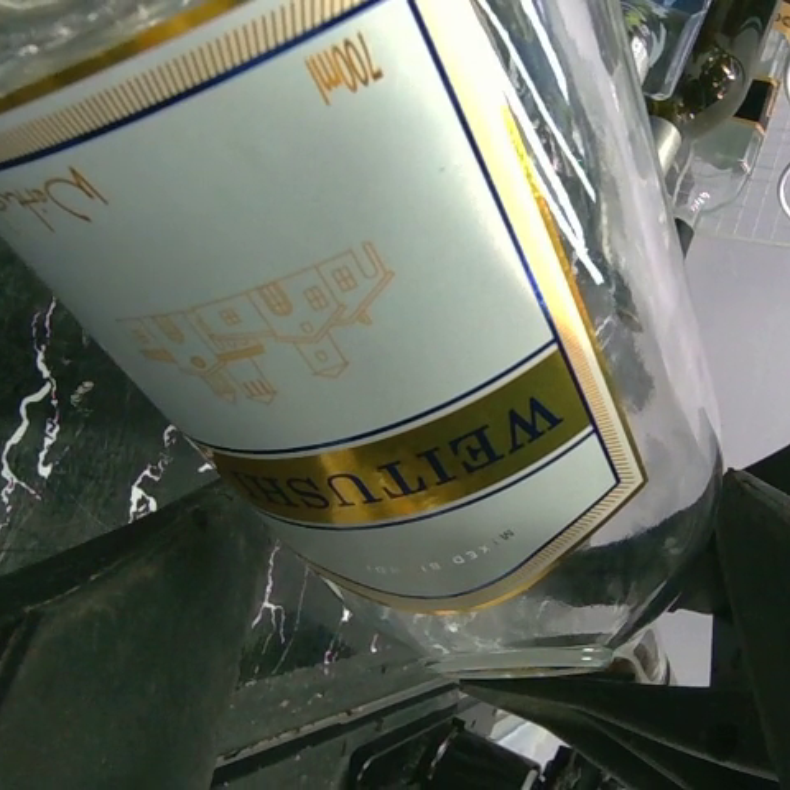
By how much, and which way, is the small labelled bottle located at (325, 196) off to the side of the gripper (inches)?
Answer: Around 0.6 inches left.
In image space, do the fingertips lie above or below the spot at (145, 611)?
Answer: The fingertips appear above the spot at (145, 611) in the 2D image.
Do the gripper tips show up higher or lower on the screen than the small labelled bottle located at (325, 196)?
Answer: The gripper tips are lower in the photo.
